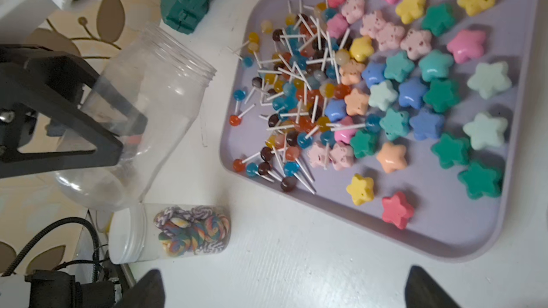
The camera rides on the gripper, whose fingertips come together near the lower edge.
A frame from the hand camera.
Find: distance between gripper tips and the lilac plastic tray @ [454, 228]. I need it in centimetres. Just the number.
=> 15.9
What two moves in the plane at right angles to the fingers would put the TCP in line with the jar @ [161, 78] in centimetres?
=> left 9.2 / up 1.4
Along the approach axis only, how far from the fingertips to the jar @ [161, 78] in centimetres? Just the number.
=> 15.4
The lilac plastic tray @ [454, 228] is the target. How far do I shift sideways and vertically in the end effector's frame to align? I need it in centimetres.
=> right 11.9 / down 6.2
